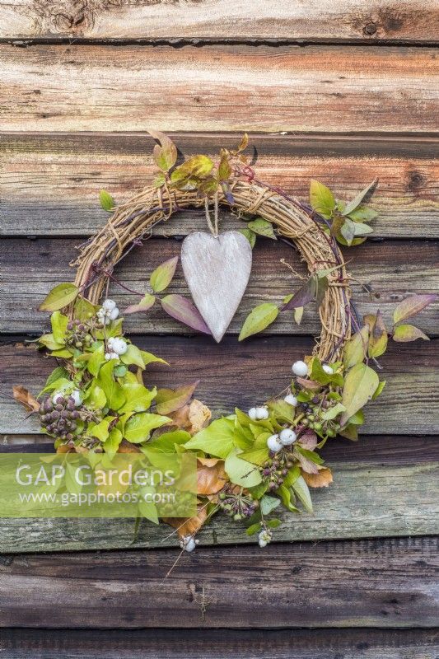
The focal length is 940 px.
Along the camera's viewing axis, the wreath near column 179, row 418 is 877 mm out.
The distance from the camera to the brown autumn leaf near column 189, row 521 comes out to 875 mm.
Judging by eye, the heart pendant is 870 mm from the camera.
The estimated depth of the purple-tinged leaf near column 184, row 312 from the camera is 870 mm.
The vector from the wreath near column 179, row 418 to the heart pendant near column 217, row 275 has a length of 139 mm.
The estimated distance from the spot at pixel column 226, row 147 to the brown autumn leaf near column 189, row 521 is 358 mm.
